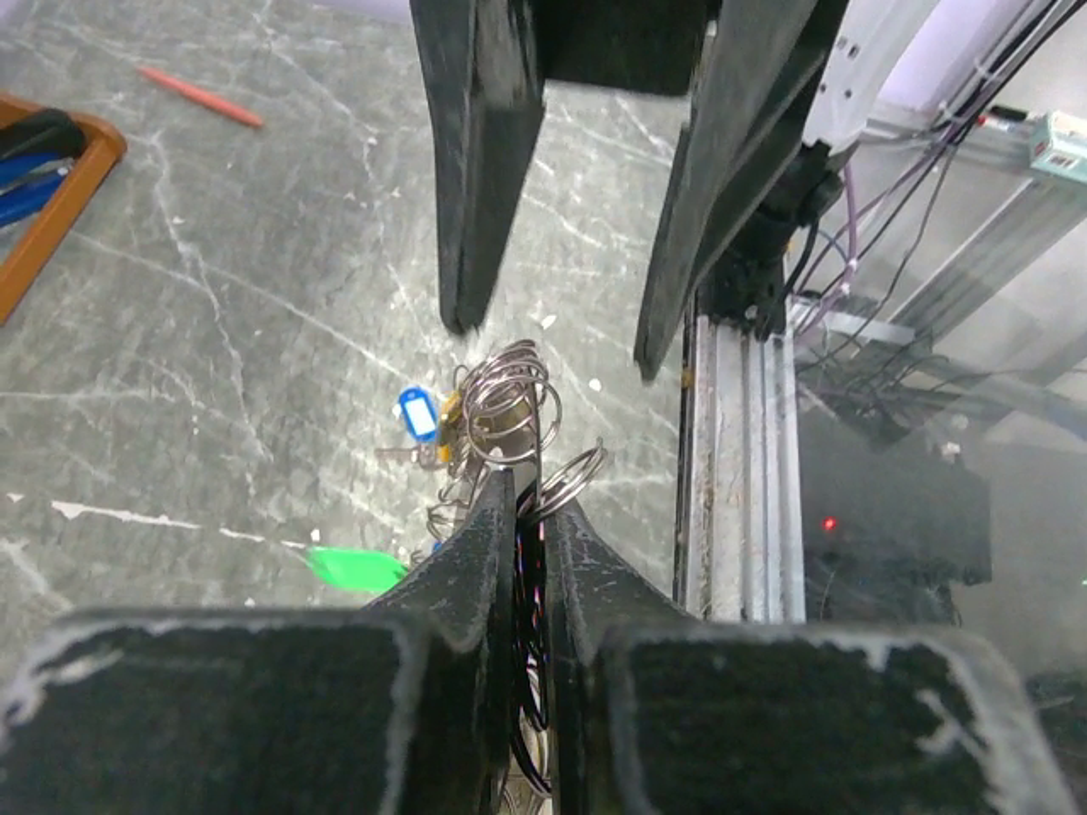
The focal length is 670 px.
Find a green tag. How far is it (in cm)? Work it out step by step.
Location: (349, 566)
Opposite edges: (353, 592), (356, 551)
Apparent size = √((356 - 353)² + (592 - 551)²) = 41 px
True size ≈ 2.7 cm
Distance = focal length × true size / apparent size = 670 × 2.7 / 41 = 44.1 cm
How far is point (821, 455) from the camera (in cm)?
55.9
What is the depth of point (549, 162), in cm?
66.8
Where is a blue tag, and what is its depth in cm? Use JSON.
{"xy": [416, 408], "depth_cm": 51.1}
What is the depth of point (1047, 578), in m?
0.538
